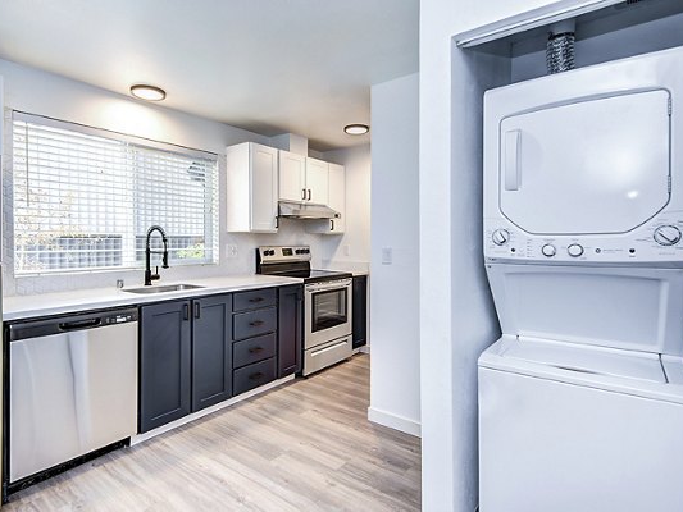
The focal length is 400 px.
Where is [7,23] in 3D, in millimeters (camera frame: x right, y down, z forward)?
(-1655, -1150, 1914)

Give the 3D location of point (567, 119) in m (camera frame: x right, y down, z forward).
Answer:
(0.70, -0.43, 1.28)

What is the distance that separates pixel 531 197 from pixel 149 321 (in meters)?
2.20

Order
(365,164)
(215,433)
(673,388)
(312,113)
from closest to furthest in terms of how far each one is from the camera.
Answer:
(673,388)
(215,433)
(312,113)
(365,164)

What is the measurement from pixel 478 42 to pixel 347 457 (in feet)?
7.06

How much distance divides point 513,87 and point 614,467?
47.2 inches

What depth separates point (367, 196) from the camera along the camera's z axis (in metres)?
4.54

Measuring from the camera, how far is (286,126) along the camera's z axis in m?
3.74

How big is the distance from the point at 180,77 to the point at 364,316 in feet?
9.66

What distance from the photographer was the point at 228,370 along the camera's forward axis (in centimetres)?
295

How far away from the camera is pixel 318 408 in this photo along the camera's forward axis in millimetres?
2968

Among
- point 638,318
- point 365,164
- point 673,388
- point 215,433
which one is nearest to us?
point 673,388

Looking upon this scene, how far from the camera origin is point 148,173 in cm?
315

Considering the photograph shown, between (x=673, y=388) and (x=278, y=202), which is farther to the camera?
(x=278, y=202)

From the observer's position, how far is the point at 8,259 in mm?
2359

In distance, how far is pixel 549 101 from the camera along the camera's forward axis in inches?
51.2

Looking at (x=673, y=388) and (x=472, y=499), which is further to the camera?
(x=472, y=499)

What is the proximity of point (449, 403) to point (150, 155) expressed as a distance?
2913 millimetres

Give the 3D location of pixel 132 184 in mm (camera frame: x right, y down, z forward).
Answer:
(-1619, -550, 3035)

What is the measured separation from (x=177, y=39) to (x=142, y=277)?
1785 millimetres

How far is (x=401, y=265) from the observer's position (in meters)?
2.72

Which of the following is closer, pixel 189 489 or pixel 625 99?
pixel 625 99

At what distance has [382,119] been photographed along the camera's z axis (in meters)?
2.75
